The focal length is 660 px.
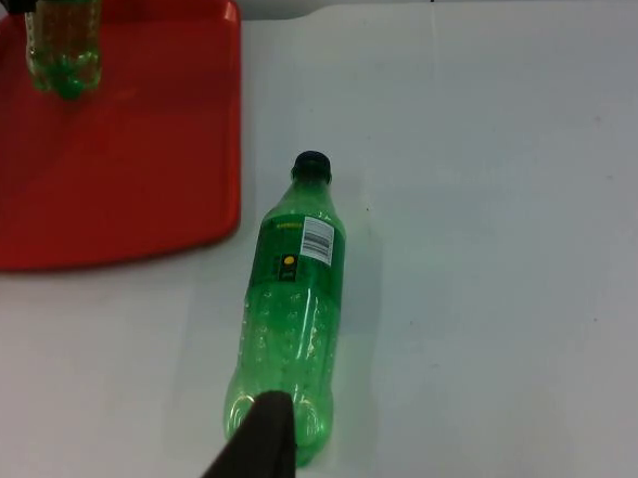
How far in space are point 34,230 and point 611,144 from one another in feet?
1.576

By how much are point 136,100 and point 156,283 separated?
22.2cm

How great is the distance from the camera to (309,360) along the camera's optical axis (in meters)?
0.384

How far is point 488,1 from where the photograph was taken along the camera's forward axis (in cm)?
72.2

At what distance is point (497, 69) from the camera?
64.4cm

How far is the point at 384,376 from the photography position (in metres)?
0.433

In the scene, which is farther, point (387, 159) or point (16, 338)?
point (387, 159)

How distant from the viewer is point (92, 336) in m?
0.463

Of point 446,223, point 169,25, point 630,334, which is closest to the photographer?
point 630,334

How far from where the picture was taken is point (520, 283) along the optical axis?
0.478m

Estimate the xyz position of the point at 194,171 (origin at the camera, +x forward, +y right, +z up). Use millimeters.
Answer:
(563, -105, 57)

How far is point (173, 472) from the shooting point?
397 millimetres

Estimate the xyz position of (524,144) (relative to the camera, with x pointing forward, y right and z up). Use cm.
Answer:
(57.3, 17.7, 8.1)

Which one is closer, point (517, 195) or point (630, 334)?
point (630, 334)

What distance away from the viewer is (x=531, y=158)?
0.561 m

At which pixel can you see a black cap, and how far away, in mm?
[311, 167], 507 mm

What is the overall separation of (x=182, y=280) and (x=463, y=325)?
0.206m

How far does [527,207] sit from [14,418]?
398 mm
